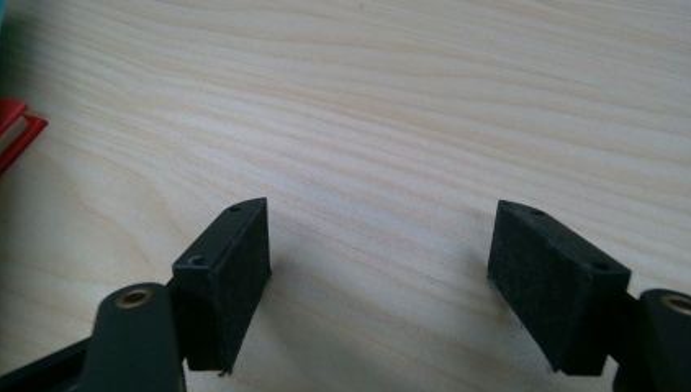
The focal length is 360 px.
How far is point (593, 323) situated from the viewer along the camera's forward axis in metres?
0.06

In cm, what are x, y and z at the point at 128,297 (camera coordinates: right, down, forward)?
(-3.6, 1.7, 5.9)

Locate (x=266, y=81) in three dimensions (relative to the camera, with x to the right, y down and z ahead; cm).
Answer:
(-3.3, -4.7, 14.6)

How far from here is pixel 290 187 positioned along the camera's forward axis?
4.72 inches

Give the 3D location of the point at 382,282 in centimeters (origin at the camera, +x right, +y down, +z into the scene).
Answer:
(1.1, 2.5, 10.3)

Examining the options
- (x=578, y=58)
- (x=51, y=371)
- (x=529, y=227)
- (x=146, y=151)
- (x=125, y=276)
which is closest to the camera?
(x=51, y=371)

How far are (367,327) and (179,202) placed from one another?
72 mm

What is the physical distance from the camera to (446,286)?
0.337 ft

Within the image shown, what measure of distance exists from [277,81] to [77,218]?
0.09 metres

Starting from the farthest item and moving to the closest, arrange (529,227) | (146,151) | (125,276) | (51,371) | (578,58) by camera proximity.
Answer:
(578,58) > (146,151) > (125,276) > (529,227) > (51,371)

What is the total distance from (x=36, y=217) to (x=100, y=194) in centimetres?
2.0

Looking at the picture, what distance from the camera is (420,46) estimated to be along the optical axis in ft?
0.52

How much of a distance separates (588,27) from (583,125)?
0.07 m

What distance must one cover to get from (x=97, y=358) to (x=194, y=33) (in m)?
0.15

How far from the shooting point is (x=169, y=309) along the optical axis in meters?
0.06

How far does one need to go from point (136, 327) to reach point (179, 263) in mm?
13

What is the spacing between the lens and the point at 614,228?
112 millimetres

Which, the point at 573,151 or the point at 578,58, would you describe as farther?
the point at 578,58

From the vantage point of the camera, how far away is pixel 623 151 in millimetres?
128

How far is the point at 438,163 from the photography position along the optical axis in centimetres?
12.5

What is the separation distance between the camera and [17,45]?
0.16 meters

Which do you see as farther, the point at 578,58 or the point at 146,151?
the point at 578,58
